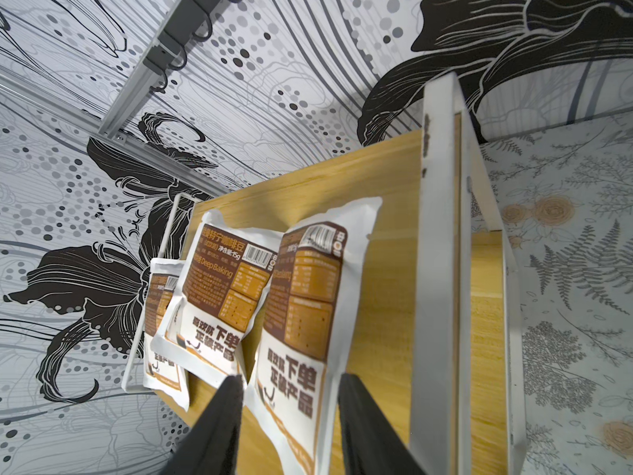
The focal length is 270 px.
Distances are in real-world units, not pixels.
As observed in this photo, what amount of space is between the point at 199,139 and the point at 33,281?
47.4 cm

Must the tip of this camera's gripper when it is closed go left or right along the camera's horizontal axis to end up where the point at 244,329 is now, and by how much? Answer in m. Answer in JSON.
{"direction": "left", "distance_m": 0.039}

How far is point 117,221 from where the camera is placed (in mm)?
656

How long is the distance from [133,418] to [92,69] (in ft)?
2.599

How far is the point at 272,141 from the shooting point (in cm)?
59.1

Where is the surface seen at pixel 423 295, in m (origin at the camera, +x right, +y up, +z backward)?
(0.039, -0.020, -0.103)

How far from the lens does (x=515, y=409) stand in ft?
1.153

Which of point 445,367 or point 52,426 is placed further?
point 52,426

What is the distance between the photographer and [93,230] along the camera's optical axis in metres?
0.615

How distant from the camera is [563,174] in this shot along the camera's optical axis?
393mm

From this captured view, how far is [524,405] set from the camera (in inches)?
13.70

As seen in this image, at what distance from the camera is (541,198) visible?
400 mm

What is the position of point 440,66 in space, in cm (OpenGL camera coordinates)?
(16.3, 21.3, -37.4)

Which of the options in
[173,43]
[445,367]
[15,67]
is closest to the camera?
[445,367]

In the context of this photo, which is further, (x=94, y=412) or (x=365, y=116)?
(x=94, y=412)

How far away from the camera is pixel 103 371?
62.7 cm

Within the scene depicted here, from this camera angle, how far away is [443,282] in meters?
0.101

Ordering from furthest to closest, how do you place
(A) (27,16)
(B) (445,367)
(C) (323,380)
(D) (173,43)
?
(A) (27,16), (D) (173,43), (C) (323,380), (B) (445,367)

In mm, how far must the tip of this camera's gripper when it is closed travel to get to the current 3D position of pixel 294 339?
31

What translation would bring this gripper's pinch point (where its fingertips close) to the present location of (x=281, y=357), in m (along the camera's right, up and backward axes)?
(-0.009, -0.004, -0.034)

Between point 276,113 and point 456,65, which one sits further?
point 276,113

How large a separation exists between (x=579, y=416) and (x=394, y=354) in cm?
34.4

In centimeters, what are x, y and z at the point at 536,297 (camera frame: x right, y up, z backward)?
(27.9, -7.1, -37.2)

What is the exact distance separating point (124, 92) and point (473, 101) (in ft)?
1.907

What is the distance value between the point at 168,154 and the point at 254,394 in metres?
0.761

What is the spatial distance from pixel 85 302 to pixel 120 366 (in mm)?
185

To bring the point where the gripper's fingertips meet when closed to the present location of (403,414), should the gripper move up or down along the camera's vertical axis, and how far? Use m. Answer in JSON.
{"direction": "down", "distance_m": 0.019}
